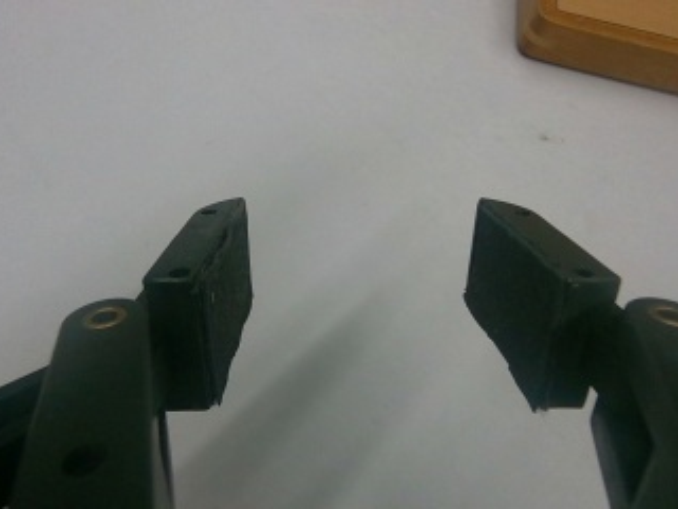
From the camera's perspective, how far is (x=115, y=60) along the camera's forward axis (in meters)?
0.18

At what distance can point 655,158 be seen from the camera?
20.1 cm

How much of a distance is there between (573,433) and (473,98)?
0.450 feet

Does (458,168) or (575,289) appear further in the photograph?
(458,168)

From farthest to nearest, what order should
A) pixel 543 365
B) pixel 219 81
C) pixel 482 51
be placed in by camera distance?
pixel 482 51
pixel 219 81
pixel 543 365

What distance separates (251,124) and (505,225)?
0.12 m

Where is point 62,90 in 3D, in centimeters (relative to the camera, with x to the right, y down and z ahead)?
(-10.8, -6.4, 17.6)

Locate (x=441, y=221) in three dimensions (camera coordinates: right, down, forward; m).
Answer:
(0.038, -0.012, 0.173)

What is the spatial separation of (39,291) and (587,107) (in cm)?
23.2

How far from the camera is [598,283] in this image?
0.08m

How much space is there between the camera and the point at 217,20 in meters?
0.20

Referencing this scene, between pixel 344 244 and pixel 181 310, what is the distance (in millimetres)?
93

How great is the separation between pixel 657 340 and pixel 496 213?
0.04 metres

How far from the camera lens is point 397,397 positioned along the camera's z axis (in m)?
0.14

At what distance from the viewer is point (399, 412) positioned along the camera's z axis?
0.467ft

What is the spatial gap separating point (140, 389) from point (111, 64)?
17.0 cm

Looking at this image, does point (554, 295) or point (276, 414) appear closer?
point (554, 295)

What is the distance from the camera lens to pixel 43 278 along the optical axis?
0.475ft

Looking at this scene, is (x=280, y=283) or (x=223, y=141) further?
(x=223, y=141)

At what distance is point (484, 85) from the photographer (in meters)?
0.20

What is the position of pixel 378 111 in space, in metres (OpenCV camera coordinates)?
(0.016, -0.059, 0.191)

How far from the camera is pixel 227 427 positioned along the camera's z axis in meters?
0.13

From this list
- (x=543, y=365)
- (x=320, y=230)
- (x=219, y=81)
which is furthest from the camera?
(x=219, y=81)
